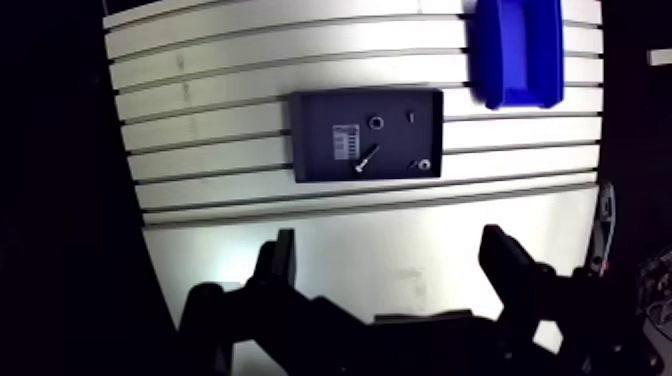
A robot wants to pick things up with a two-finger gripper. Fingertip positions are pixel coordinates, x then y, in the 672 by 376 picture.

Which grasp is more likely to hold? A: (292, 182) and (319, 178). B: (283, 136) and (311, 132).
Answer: B

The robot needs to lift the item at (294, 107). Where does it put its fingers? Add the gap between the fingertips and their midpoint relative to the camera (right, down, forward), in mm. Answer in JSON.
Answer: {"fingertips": [[286, 140], [309, 137]], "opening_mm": 34, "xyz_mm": [-33, -74, 536]}

